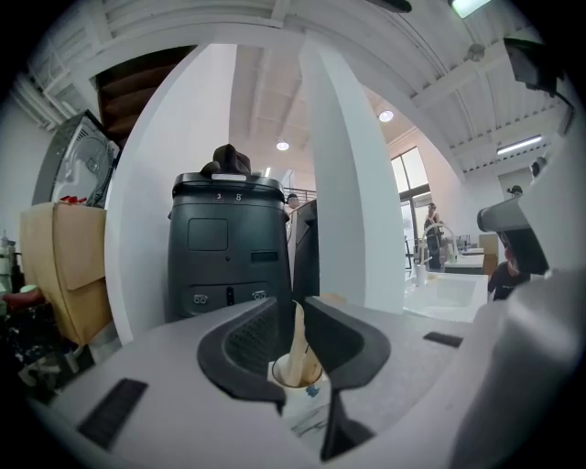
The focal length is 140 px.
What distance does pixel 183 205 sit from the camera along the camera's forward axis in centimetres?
45.4

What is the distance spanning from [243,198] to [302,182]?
6.43 metres

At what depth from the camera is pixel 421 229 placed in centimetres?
400.1

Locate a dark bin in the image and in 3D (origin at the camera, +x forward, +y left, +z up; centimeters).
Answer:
(227, 246), at (49.5, 24.9, -5.3)

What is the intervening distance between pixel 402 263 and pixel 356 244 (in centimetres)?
19.6

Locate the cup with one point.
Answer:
[299, 374]

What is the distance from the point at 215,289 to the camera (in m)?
0.46

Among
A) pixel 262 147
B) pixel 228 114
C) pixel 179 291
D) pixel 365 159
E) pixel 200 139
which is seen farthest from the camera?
pixel 262 147

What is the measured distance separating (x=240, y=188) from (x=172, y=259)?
0.39 meters

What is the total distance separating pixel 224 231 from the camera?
0.50 metres

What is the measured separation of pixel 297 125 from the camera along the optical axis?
4.51 m

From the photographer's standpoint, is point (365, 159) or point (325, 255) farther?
point (325, 255)

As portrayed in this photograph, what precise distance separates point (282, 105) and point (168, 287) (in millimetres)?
5579

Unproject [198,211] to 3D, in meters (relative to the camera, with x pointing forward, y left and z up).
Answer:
(0.468, 0.364, 0.084)

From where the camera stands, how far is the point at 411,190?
13.946 feet

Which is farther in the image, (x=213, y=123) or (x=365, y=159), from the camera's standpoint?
(x=213, y=123)

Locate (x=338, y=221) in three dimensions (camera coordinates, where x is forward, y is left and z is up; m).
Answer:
(0.423, -0.143, 0.037)

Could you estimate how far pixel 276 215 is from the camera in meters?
0.61

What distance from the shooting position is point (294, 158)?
613.7 cm

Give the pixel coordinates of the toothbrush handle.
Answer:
(298, 341)
